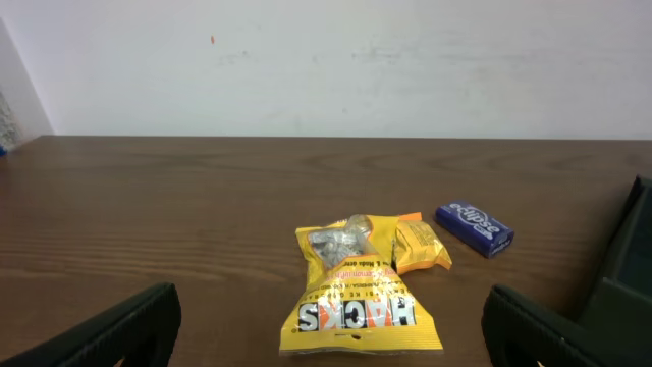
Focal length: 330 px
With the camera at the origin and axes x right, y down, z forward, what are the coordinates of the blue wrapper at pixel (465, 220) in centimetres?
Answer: (14.8, 4.0, 35.9)
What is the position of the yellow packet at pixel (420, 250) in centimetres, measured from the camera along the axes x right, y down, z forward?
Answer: (8.8, 6.3, 31.7)
